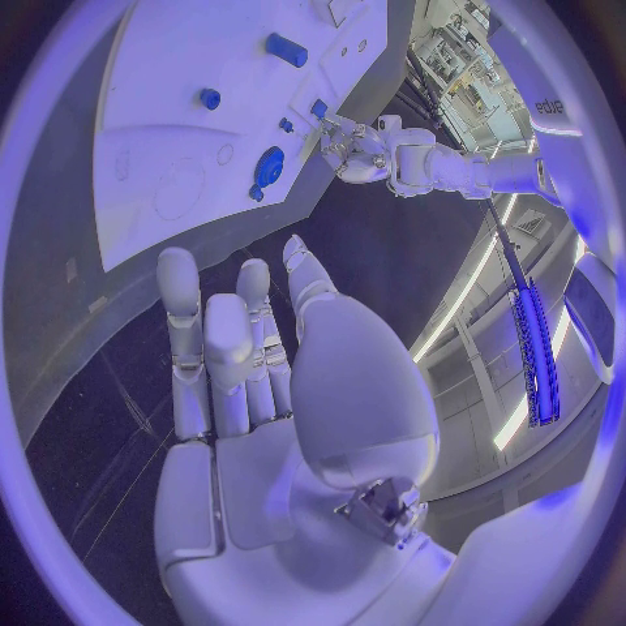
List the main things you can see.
Robot hands, robot arm, blue parts, white surface, strip lights, dark floor
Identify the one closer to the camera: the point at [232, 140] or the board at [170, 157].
the board at [170, 157]
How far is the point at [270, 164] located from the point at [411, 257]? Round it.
0.89 meters
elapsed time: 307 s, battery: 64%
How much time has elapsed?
The elapsed time is 307 s.
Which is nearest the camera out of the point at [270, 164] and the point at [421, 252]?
the point at [270, 164]
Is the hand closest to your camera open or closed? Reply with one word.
Open
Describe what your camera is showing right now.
A pale robot hand with jointed fingers fills the lower part of the view, reaching over a dark floor. Beyond it is a white surface with several small blue parts on it, and another robotic hand and arm reach in from the right. Bright strip lights and a cluttered work area are visible on the right side.
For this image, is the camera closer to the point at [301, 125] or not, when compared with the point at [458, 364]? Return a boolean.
true
